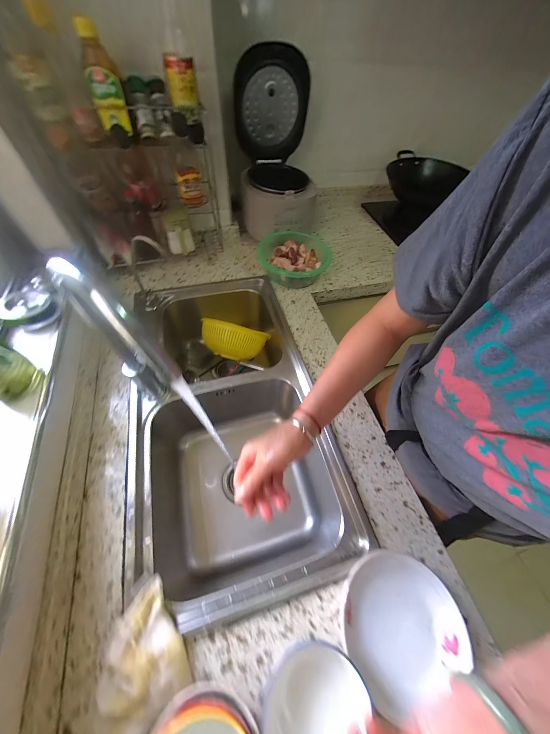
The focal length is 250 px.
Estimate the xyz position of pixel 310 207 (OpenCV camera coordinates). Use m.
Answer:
(0.113, -0.508, 0.787)

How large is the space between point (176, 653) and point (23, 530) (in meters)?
0.265

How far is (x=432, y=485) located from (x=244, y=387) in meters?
0.412

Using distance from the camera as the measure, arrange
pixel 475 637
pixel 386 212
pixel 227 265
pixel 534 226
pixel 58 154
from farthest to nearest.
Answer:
pixel 386 212, pixel 227 265, pixel 58 154, pixel 475 637, pixel 534 226

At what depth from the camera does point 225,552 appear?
55.5 centimetres

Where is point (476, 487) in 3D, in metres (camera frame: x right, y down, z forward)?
(0.230, 0.137, 0.281)

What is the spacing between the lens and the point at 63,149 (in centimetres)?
51.2

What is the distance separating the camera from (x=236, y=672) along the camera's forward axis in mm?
335

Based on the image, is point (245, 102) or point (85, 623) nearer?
point (85, 623)

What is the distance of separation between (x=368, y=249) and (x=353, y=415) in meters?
0.683

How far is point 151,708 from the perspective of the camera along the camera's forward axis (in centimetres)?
29.8

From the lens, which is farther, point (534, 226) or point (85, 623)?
point (85, 623)

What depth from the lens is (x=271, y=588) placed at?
1.257ft

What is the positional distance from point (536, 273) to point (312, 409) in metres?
0.240

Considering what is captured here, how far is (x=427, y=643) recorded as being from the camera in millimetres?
349

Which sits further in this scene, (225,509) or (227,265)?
(227,265)

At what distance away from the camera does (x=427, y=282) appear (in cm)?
25.5

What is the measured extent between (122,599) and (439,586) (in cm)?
47.7

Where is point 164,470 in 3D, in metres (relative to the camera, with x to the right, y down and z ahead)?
(-0.270, 0.254, 0.605)

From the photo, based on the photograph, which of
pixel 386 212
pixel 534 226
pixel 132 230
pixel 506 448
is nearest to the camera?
pixel 534 226

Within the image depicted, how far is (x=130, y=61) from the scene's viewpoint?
62.7 centimetres

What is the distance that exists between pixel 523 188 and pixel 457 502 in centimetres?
40.2

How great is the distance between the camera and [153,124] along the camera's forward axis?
541mm
